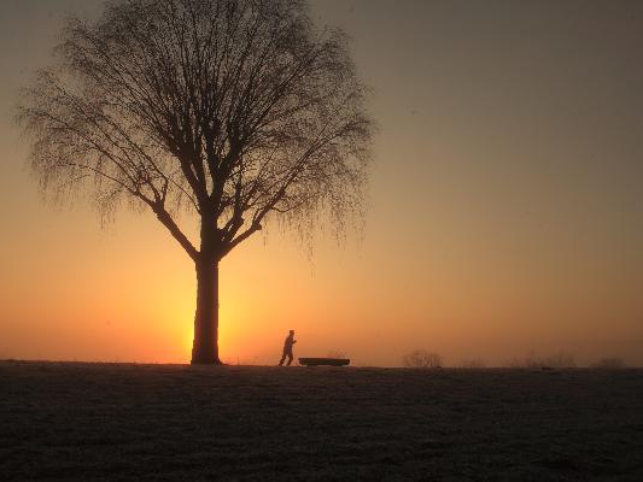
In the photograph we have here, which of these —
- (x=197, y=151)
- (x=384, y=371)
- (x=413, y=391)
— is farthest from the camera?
(x=197, y=151)

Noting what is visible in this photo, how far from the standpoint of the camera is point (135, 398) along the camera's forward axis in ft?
47.9

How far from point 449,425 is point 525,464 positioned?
2.57m

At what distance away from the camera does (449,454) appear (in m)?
11.3

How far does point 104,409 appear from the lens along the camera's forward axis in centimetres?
1319

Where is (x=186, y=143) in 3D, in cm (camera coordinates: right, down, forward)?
(-503, -361, 2777)

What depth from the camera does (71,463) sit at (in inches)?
378

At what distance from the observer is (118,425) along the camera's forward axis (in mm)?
11835

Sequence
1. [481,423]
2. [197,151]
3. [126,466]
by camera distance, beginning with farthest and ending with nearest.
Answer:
[197,151] > [481,423] > [126,466]

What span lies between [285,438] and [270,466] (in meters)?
1.75

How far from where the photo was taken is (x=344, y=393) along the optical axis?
1698cm

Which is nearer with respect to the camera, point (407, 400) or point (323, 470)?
point (323, 470)

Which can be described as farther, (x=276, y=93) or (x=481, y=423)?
(x=276, y=93)

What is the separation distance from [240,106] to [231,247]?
530 centimetres

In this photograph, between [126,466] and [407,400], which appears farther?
[407,400]

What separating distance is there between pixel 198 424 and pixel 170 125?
17.5m

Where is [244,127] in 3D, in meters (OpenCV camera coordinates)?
(-2.90, -4.28, 27.96)

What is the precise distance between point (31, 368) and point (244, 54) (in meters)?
14.3

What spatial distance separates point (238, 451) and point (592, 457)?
5.78 meters

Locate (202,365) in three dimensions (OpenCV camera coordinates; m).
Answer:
(-3.81, 3.98, 23.80)

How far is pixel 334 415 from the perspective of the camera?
13982mm

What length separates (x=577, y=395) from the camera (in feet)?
61.8

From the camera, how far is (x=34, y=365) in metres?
20.3
